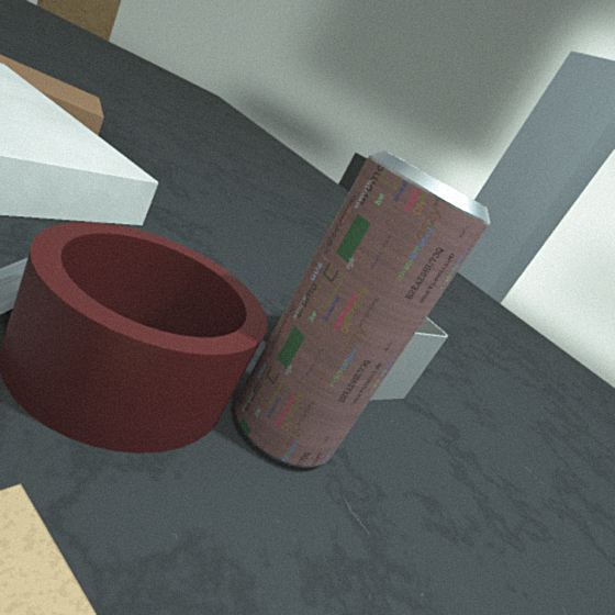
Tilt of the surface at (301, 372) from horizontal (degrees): 90
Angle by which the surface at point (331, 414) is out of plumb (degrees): 0
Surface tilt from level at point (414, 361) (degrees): 90
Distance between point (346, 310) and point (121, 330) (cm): 7.9
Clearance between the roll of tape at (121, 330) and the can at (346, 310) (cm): 0.4
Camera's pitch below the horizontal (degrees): 21
